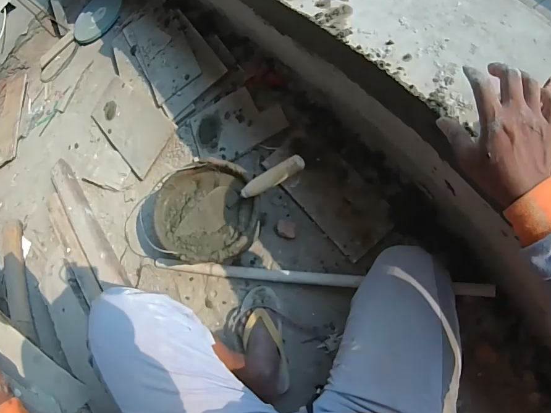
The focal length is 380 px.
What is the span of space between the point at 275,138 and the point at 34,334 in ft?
3.33

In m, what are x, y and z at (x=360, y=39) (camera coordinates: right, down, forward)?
(0.119, -0.241, 0.497)

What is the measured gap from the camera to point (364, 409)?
18.28 inches

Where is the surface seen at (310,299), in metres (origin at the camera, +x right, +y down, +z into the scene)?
(0.078, 0.204, 0.821)

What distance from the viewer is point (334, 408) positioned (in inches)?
18.62

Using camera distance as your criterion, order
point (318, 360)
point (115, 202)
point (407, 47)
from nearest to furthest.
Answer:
point (407, 47) → point (318, 360) → point (115, 202)

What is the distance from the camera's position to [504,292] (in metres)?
0.65

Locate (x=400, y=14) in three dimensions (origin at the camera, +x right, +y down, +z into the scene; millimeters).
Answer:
(180, -285, 485)

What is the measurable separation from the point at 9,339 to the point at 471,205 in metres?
0.82

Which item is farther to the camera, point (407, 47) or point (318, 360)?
point (318, 360)

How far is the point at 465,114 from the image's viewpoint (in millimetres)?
415

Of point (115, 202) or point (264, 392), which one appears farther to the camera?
point (115, 202)

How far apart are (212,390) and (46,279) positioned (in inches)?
34.23

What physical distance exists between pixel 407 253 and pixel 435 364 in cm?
18.8

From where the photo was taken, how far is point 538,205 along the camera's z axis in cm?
28.1

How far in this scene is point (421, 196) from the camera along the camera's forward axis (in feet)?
2.52

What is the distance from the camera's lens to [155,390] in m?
0.40

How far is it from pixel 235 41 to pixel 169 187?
0.56 meters

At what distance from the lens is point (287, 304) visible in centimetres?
83.8

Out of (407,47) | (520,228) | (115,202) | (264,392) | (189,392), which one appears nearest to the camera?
(520,228)

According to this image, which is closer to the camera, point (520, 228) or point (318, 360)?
point (520, 228)

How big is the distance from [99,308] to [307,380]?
1.760ft

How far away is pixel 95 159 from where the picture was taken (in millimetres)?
1171
